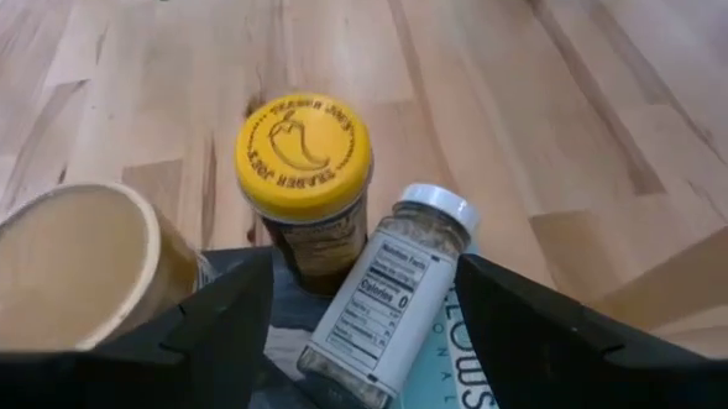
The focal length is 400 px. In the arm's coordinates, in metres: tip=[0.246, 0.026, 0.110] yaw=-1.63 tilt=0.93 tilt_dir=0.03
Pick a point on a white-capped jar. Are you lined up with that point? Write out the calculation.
White-capped jar: pixel (388, 297)
Going straight down, the gripper lands at: (373, 340)
Error right in the picture ≈ 0.008 m
Error up in the picture ≈ 0.019 m
Picture right, in the arm's axes = (cos(yaw), sin(yaw)) = (cos(-1.63), sin(-1.63)) = (-0.059, -0.998)
Picture up, in the arm's axes = (-sin(yaw), cos(yaw)) = (0.998, -0.059)
Move = error right * picture right + error up * picture up = 0.008 * (-0.059, -0.998) + 0.019 * (0.998, -0.059) = (0.018, -0.009) m
Target = tip + move = (0.246, 0.026) + (0.018, -0.009) = (0.264, 0.017) m
Distance to move = sqrt(0.018^2 + (-0.009)^2) = 0.02012 m
Lined up (within 0.02 m)? 0.02012 >= 0.02, so no
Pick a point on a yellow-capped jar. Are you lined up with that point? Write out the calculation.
Yellow-capped jar: pixel (304, 148)
Going straight down, the gripper lands at: (373, 340)
Error right in the picture ≈ -0.019 m
Error up in the picture ≈ 0.049 m
Picture right, in the arm's axes = (cos(yaw), sin(yaw)) = (cos(-1.63), sin(-1.63)) = (-0.059, -0.998)
Picture up, in the arm's axes = (-sin(yaw), cos(yaw)) = (0.998, -0.059)
Move = error right * picture right + error up * picture up = -0.019 * (-0.059, -0.998) + 0.049 * (0.998, -0.059) = (0.050, 0.016) m
Target = tip + move = (0.246, 0.026) + (0.050, 0.016) = (0.296, 0.042) m
Distance to move = sqrt(0.050^2 + 0.016^2) = 0.052 m
Lined up (within 0.02 m)? 0.052 >= 0.02, so no
